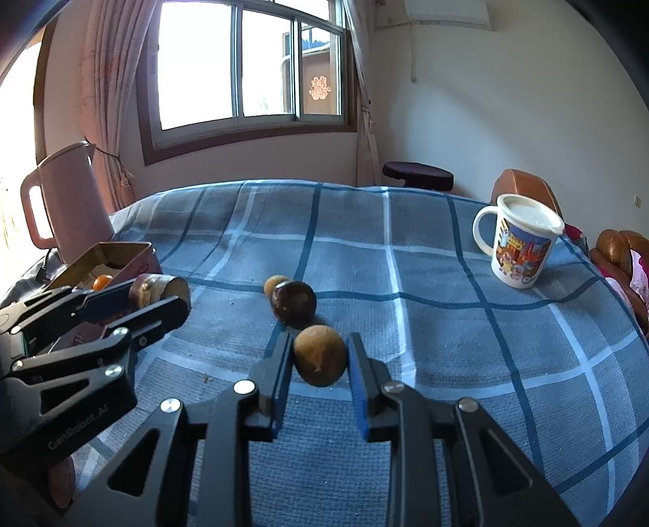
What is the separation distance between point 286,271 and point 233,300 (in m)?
0.070

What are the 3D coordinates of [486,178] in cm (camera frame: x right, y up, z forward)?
(158.6, 92.4, 178.4)

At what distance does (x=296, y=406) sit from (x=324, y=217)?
0.265m

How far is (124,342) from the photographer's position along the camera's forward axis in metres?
0.083

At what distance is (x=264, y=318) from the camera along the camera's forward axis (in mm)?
220

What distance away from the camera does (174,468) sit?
0.141 ft

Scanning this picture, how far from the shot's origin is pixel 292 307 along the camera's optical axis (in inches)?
8.08

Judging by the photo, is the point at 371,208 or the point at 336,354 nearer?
the point at 336,354

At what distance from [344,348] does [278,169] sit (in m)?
1.680

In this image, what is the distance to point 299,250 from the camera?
31.0cm

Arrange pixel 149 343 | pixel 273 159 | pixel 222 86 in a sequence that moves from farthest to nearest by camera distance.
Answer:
pixel 273 159
pixel 222 86
pixel 149 343

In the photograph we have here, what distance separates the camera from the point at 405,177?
1.802 metres

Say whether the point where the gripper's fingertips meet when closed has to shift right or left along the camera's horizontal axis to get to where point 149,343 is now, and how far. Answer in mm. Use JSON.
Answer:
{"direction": "left", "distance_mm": 85}

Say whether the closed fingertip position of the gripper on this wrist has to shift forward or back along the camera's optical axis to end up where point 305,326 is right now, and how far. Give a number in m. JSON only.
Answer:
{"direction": "forward", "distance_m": 0.080}

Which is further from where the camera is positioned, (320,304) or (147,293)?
(320,304)

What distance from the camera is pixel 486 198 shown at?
73.94 inches

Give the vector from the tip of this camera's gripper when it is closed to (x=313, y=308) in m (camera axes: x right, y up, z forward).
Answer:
(-0.004, 0.010, 0.083)

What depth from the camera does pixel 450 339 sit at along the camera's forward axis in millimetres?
190

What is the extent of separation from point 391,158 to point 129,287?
266.2 centimetres

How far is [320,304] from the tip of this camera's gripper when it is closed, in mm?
104

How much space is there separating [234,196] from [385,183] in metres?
2.303

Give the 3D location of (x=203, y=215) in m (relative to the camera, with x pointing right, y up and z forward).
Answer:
(-0.187, 0.103, 0.372)

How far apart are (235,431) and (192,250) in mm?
327

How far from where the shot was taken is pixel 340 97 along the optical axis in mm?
1842

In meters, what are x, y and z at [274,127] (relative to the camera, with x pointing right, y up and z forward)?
(-0.278, 0.985, 1.400)

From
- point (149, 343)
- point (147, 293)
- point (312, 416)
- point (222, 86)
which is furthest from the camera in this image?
point (222, 86)

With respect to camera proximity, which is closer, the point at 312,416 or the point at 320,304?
the point at 312,416
